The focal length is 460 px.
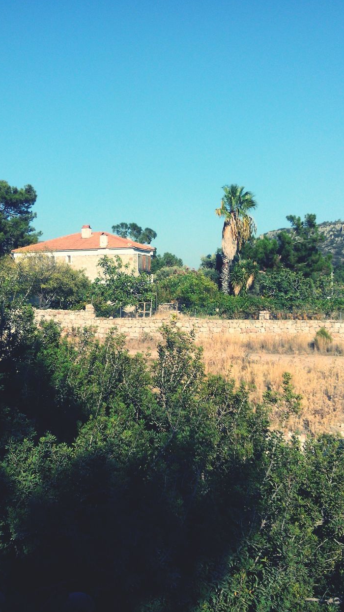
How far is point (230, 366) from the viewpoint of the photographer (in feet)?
52.4

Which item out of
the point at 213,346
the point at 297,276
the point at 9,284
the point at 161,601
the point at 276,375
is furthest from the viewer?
the point at 297,276

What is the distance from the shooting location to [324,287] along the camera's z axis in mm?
30030

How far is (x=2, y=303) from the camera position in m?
7.37

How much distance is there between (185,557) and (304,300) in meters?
26.3

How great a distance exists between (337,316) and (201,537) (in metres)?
23.2

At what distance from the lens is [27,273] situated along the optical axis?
29.7 metres

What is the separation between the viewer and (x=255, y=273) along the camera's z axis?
31921mm

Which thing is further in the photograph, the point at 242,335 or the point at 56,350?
the point at 242,335

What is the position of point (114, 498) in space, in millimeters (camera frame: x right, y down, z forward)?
(-544, 1817, 4377)

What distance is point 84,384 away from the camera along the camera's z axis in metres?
7.14

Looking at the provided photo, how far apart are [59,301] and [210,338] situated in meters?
12.7

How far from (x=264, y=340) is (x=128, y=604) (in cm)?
1842

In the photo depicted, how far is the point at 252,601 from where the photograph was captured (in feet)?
13.9

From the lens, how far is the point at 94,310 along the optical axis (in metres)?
27.6

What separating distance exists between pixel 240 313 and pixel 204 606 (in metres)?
23.7

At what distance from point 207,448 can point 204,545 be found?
45.1 inches

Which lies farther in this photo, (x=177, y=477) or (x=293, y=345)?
(x=293, y=345)

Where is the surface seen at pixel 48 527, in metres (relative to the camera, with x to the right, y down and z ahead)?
(-1.15, 2.07, 4.33)

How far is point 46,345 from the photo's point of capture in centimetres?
822

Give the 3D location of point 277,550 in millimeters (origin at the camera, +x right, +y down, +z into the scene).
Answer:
(989, 2296, 4354)

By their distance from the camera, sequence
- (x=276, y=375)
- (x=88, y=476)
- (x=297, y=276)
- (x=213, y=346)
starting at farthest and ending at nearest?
(x=297, y=276) → (x=213, y=346) → (x=276, y=375) → (x=88, y=476)

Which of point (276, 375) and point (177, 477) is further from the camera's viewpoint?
point (276, 375)
